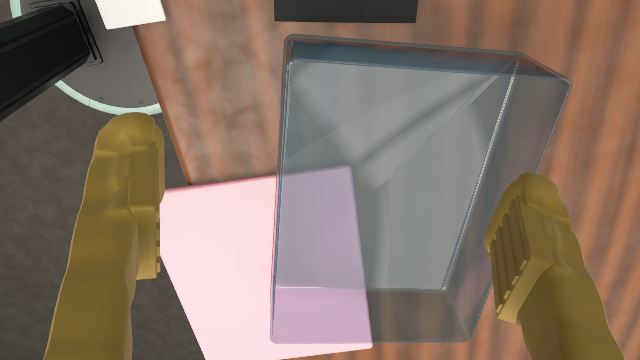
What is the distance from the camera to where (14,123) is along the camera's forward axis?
4.129ft

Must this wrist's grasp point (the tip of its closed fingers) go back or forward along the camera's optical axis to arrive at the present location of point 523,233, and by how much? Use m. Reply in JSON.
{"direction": "back", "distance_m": 0.024}

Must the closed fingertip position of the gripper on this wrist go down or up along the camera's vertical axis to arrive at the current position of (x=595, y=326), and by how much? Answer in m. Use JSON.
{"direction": "down", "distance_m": 0.029}

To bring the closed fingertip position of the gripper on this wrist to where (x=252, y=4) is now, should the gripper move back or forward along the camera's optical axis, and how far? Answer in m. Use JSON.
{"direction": "forward", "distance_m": 0.287}

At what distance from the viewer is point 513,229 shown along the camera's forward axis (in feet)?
0.39

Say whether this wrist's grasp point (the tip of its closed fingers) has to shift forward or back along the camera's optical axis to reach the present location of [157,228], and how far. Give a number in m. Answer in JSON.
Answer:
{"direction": "back", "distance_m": 0.038}

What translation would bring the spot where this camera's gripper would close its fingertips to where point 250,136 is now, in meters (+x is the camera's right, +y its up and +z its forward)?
(-0.083, 0.050, 0.359)

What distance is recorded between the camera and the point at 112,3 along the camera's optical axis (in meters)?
0.41

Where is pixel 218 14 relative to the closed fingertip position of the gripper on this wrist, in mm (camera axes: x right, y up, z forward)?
(-103, 162, 291)

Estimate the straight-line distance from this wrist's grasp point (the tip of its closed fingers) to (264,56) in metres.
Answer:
0.34

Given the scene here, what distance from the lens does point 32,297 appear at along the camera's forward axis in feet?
5.28

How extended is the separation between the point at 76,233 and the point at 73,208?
1.53 metres

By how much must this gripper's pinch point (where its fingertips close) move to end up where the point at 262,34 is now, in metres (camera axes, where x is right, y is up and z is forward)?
(-0.062, 0.146, 0.302)

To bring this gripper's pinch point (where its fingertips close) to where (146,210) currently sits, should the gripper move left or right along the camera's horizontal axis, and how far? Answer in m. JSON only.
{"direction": "left", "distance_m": 0.042}

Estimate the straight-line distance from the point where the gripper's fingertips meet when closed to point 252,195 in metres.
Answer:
0.40

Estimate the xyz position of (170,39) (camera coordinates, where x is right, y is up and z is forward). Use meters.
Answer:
(-0.149, 0.140, 0.437)

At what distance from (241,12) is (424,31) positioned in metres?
0.18

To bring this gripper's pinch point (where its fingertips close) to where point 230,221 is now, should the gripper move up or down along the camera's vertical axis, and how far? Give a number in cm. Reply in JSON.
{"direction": "down", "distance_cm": 5.0}

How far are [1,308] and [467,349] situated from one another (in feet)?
5.61

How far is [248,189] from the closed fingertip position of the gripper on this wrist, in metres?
0.39
